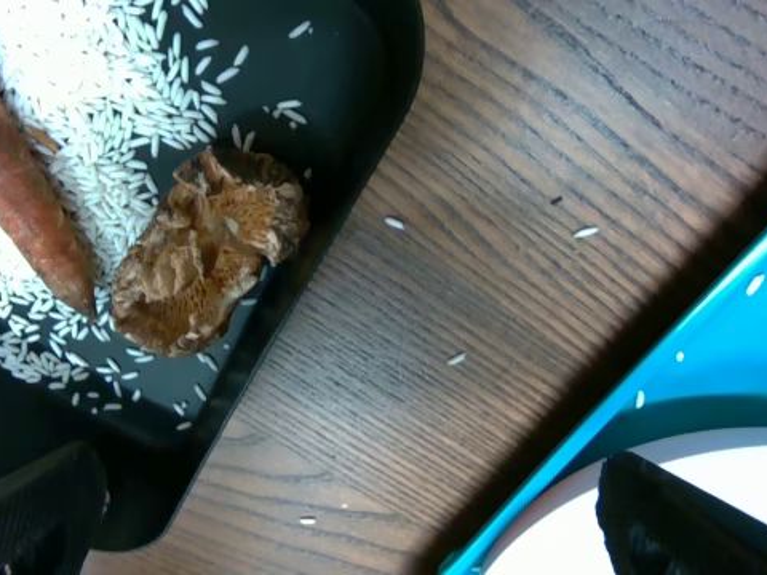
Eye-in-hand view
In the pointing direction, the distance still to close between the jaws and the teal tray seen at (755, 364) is 0.06 m.
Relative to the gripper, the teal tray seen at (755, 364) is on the right.
